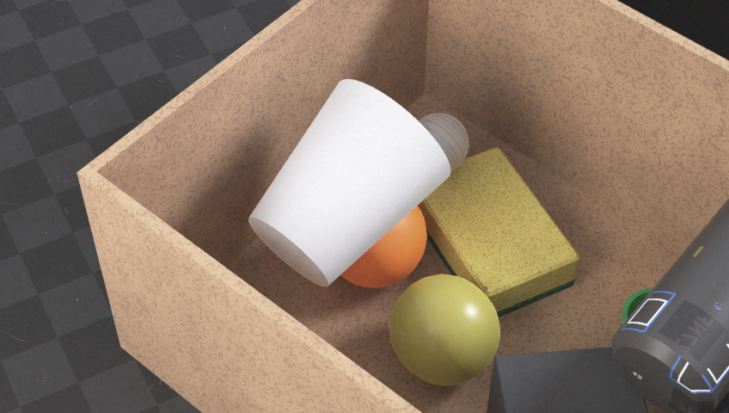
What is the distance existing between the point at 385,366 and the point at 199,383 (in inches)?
4.70

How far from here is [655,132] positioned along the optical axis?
2.800ft

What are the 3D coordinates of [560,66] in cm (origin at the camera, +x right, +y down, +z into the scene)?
(12.5, -8.9, 87.7)

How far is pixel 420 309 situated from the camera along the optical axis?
80.3 cm

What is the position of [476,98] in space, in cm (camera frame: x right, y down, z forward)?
(7.8, -7.5, 95.9)

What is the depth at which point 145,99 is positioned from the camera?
0.998 m

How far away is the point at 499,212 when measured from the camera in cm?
88.9

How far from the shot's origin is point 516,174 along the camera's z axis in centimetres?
90.9

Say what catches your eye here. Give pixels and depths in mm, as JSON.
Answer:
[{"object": "cup", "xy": [347, 182], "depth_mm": 772}]

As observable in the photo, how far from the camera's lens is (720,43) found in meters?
1.510

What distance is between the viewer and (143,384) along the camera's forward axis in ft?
2.782

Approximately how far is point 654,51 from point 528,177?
0.166 meters

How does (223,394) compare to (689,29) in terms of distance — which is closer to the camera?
(223,394)

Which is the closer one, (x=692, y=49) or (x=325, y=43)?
(x=692, y=49)

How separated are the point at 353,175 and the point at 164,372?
0.582 ft

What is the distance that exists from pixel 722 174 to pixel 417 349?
21.6cm

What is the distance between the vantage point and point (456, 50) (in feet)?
3.086

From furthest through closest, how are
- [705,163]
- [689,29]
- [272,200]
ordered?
[689,29]
[705,163]
[272,200]
